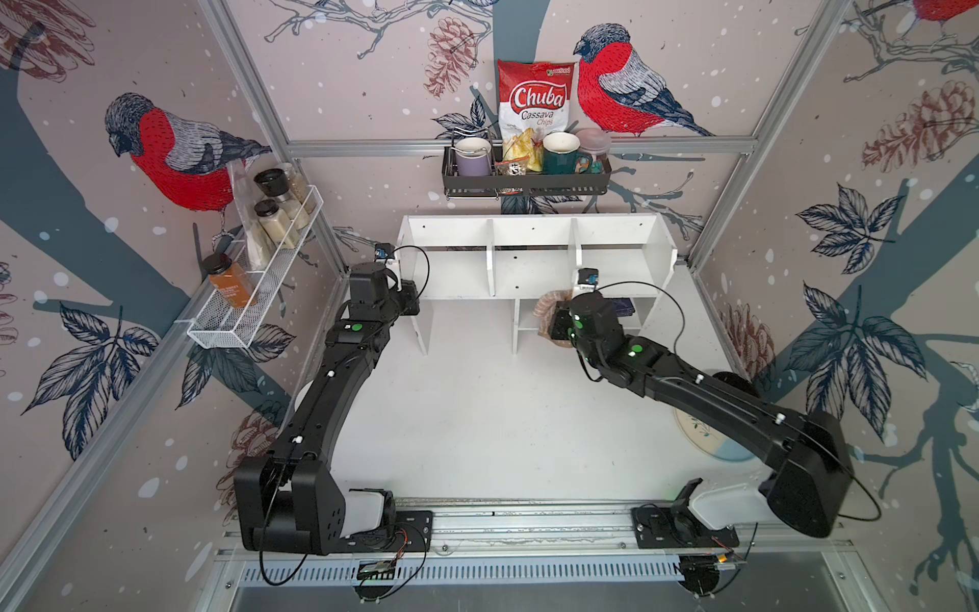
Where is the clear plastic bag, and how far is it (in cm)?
(260, 250), 71.6 cm
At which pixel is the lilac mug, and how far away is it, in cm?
(473, 153), 80.5 cm
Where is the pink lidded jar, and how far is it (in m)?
(595, 142), 0.860 m
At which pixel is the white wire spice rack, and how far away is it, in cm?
(226, 321), 70.1 cm
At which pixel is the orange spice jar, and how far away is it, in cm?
(233, 283), 67.4 cm
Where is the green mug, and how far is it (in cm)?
(561, 153), 81.5 cm
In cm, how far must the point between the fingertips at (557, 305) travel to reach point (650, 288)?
19.4
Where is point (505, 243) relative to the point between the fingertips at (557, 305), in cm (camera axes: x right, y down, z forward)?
-11.3, -14.4, 7.4
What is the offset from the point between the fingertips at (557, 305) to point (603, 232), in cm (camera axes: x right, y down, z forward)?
11.6, -16.9, 6.0
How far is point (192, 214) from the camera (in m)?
0.698
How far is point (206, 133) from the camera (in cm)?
72.2
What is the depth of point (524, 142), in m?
0.842
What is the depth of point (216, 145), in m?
0.749
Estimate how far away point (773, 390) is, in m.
0.934
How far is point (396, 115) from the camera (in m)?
0.915
